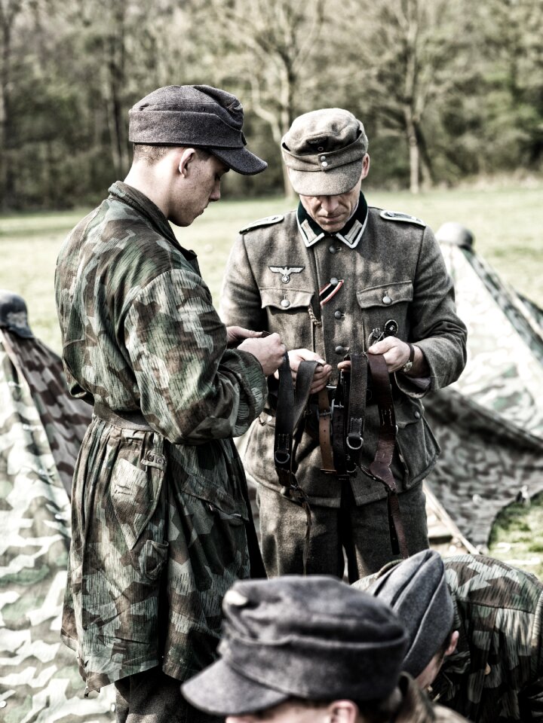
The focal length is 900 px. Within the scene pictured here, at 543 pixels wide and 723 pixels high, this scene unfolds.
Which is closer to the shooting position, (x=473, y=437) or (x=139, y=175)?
(x=139, y=175)

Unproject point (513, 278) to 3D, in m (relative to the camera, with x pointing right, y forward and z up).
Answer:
(3.27, 12.07, 1.12)

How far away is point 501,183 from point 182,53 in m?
13.8

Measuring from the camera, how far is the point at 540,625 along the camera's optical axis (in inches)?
89.4

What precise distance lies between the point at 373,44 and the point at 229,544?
35703 millimetres

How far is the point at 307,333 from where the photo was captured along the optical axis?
3.02m

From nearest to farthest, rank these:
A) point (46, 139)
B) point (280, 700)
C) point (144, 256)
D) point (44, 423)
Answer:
point (280, 700), point (144, 256), point (44, 423), point (46, 139)

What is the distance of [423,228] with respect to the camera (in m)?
3.05

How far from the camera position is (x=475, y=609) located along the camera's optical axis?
2289 millimetres

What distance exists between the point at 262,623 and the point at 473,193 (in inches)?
1131

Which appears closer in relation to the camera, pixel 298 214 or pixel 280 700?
pixel 280 700

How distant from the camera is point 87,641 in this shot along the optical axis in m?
2.37

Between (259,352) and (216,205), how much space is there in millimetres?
26939

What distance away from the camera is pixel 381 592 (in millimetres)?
2154

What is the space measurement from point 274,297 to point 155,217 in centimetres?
80

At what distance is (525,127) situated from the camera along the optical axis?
37219 millimetres

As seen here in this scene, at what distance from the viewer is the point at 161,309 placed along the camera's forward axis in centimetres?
212

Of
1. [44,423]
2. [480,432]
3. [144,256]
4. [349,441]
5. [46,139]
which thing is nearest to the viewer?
[144,256]

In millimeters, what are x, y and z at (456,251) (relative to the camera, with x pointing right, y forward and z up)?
(1268, 6133, 751)

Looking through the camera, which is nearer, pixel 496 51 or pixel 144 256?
pixel 144 256

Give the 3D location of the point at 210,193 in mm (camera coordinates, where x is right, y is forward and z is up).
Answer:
(-163, 2381, 446)

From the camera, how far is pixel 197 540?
2.35m

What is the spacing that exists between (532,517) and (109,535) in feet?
11.4
